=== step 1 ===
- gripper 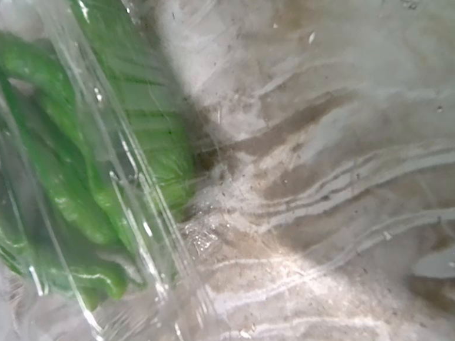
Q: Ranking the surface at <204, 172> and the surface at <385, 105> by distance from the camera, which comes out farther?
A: Looks like the surface at <204, 172>.
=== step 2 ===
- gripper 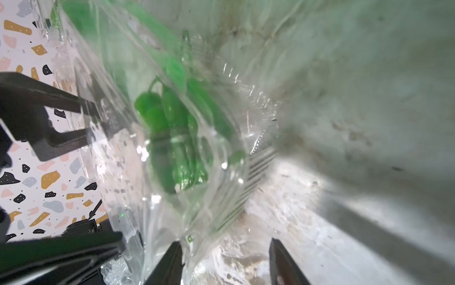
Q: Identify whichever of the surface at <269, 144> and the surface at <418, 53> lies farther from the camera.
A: The surface at <269, 144>, I'd say.
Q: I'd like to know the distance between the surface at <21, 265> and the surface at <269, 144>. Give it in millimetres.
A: Roughly 113 mm in a straight line.
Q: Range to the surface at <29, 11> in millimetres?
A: The depth is 500 mm.
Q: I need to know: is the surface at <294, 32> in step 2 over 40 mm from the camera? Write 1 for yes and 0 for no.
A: 1
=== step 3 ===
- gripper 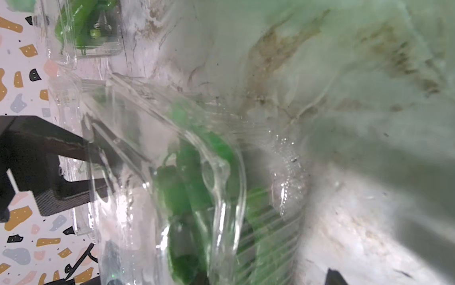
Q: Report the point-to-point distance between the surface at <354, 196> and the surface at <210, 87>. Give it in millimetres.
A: They're about 120 mm apart.
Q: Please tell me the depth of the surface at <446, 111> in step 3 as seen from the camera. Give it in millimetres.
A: It's about 74 mm away.
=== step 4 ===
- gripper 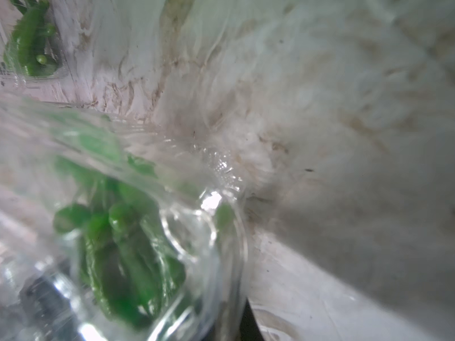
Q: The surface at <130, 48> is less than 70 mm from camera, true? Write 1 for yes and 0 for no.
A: 0
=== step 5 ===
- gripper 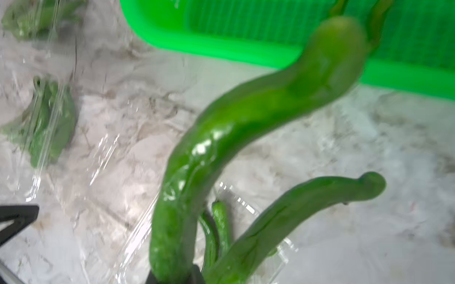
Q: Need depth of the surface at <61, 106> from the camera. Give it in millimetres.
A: 312 mm, roughly.
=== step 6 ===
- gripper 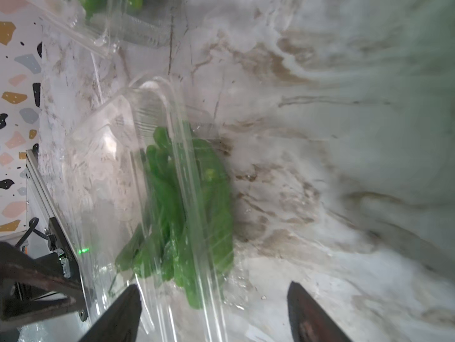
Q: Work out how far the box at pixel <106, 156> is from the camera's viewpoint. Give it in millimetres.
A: Somewhere near 267 mm.
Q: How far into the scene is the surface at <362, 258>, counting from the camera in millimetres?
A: The surface at <362, 258> sits about 116 mm away.
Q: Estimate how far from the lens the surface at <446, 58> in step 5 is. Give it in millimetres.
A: 266 mm, roughly.
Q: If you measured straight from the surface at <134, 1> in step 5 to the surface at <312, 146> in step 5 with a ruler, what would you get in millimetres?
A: roughly 228 mm
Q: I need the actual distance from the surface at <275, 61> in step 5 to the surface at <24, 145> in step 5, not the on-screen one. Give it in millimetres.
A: They're about 364 mm apart.
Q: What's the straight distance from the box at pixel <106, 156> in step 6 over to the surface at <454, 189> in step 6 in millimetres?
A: It comes to 308 mm.
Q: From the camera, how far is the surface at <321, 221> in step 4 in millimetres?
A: It's roughly 85 mm from the lens.
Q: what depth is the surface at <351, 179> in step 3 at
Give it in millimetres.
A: About 107 mm from the camera.
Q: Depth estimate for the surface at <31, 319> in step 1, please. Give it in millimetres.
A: Looks like 210 mm.
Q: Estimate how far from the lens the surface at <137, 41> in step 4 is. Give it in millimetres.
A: 140 mm, roughly.
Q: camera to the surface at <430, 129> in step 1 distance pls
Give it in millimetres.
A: 113 mm from the camera.
